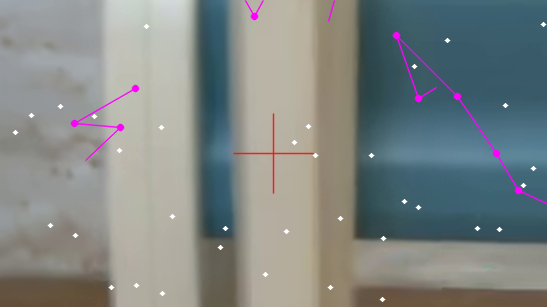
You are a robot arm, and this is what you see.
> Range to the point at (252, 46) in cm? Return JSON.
{"answer_cm": 12.9}
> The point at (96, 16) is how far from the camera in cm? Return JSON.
{"answer_cm": 45.6}
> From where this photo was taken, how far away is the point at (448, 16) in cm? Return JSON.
{"answer_cm": 13.9}
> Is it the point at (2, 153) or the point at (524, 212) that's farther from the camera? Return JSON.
{"answer": "point at (2, 153)"}
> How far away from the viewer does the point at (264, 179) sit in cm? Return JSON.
{"answer_cm": 13.2}
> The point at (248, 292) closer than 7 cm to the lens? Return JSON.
{"answer": false}
